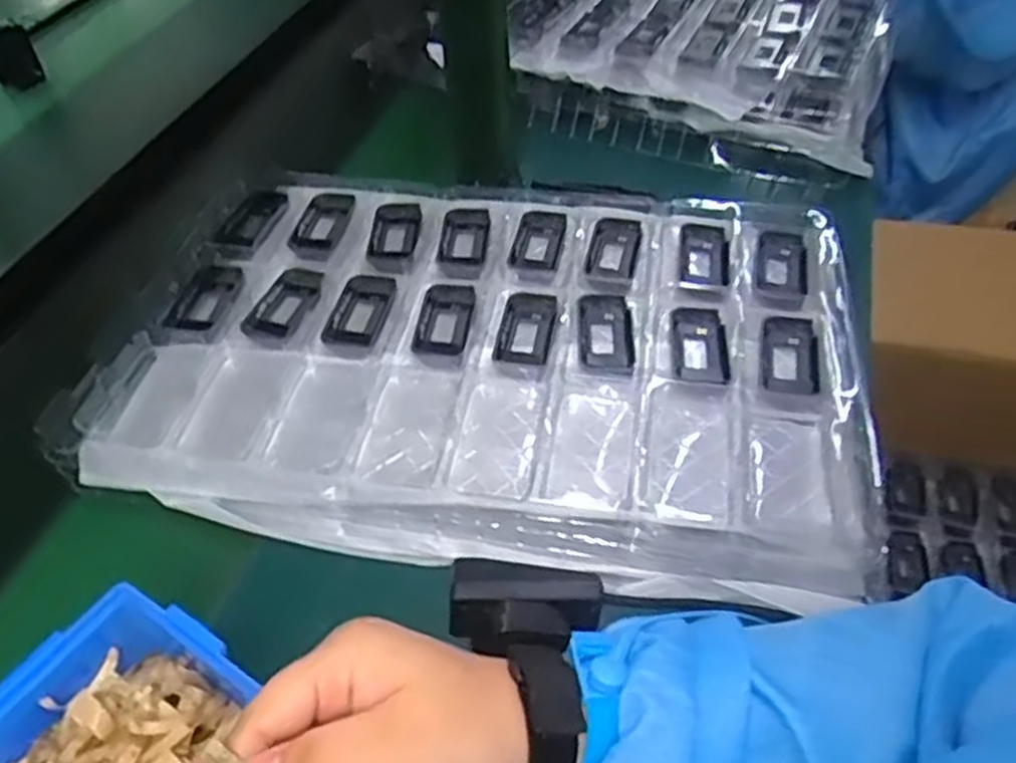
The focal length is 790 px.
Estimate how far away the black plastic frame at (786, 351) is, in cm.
53.5
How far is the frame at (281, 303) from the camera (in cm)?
57.8
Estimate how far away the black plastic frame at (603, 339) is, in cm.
55.0
